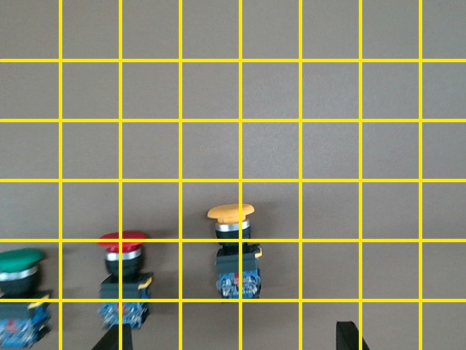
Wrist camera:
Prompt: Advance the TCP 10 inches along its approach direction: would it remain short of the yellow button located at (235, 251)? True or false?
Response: False.

